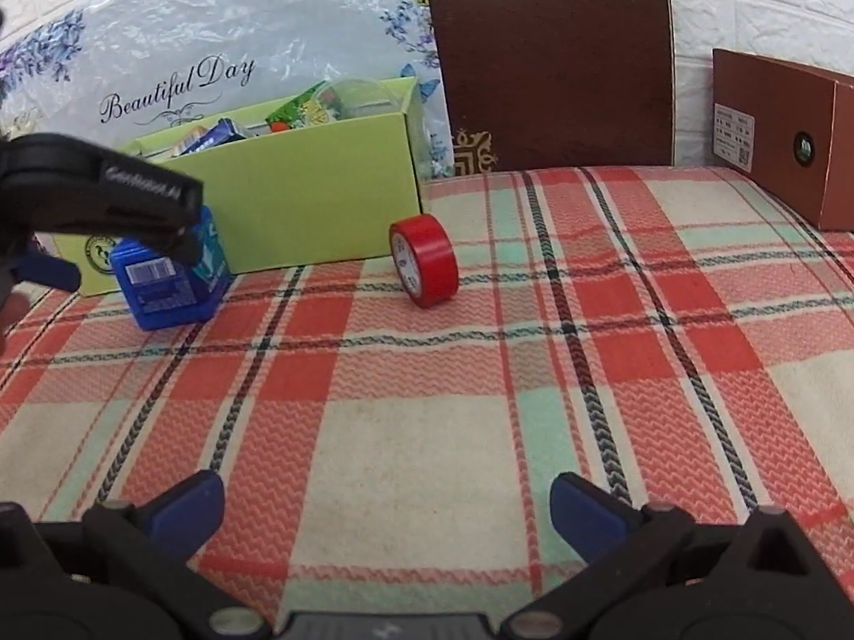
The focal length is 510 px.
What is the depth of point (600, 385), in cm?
20.3
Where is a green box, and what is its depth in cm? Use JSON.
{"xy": [313, 195], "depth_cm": 29.4}
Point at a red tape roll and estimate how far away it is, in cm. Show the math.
Pixel: (423, 254)
Endpoints: (410, 217), (439, 302)
Span in pixels = sqrt((439 - 410)**2 + (302 - 217)**2) = 90 px
Actual span ~ 4.6 cm
Depth = focal length * actual span / span in pixels = 510 * 4.6 / 90 = 26.1 cm
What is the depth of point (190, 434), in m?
0.216
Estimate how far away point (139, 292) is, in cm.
28.0
